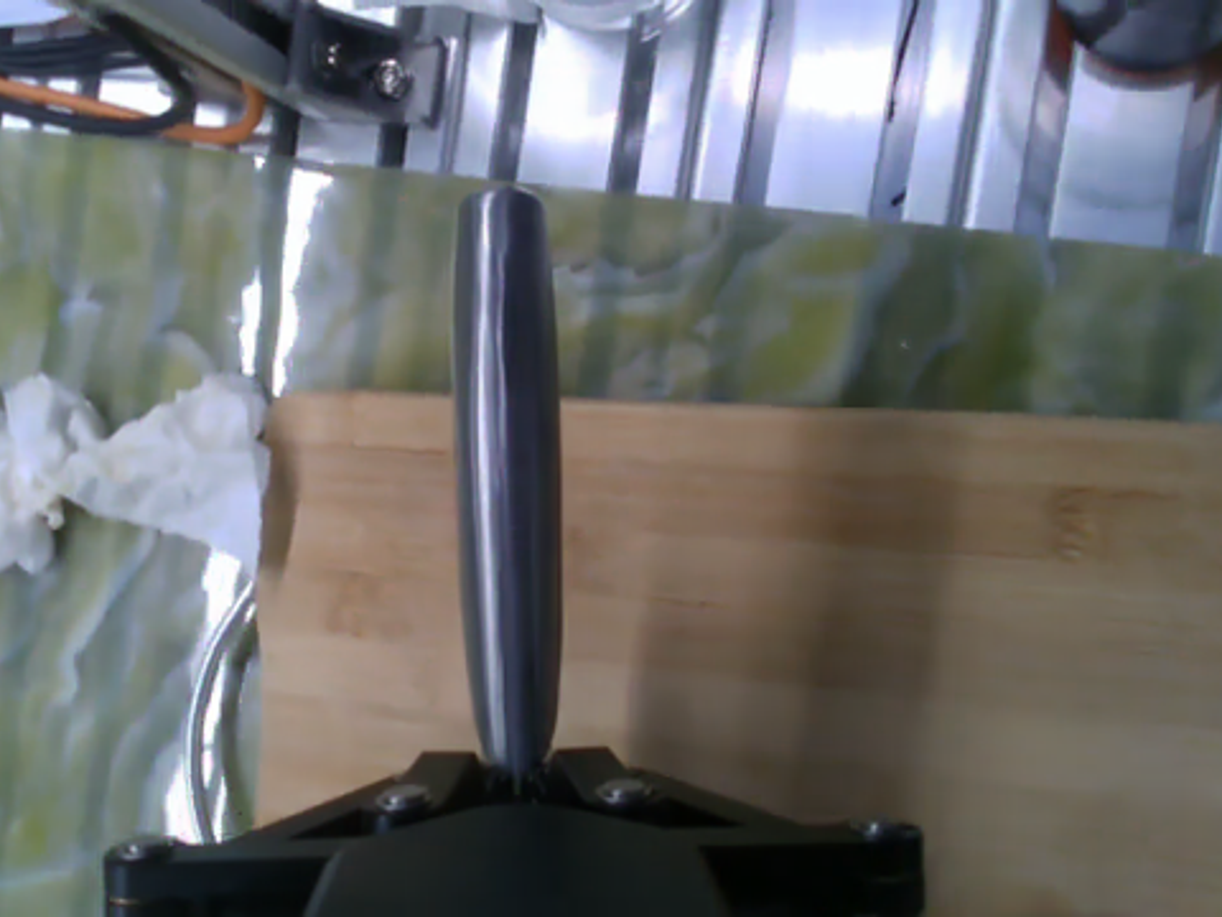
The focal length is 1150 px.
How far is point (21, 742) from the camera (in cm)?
41.8
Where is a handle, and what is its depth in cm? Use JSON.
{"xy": [505, 459], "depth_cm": 15.3}
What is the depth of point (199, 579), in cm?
39.9
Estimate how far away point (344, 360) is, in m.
0.383
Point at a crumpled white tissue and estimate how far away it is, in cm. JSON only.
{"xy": [21, 490], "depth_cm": 40.1}
